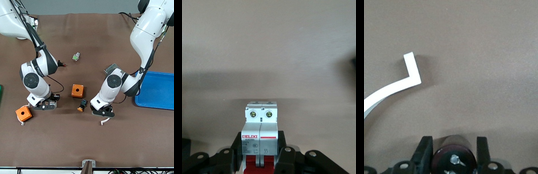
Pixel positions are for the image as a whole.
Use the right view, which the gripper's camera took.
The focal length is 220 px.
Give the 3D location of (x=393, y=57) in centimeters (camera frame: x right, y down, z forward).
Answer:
(-4.9, -2.5, 19.0)

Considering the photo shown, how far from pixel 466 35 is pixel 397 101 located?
0.083 m

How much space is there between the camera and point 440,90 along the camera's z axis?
0.190 metres

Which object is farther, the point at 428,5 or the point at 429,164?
the point at 428,5

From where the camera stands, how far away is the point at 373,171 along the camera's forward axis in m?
0.117

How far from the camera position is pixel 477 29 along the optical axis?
0.196 m

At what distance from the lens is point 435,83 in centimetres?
19.0

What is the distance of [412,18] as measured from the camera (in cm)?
19.3

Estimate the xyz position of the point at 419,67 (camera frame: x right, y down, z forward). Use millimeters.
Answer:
(-27, -17, 190)

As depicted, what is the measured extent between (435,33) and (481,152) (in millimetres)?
109

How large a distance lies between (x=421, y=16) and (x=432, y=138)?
0.106 metres

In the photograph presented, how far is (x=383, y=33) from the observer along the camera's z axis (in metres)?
0.191

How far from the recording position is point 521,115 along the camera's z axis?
0.631ft

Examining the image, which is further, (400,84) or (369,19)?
(369,19)

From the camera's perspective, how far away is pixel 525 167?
0.189 m

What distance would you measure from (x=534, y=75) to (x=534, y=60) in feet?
0.047

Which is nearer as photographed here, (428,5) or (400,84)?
(400,84)
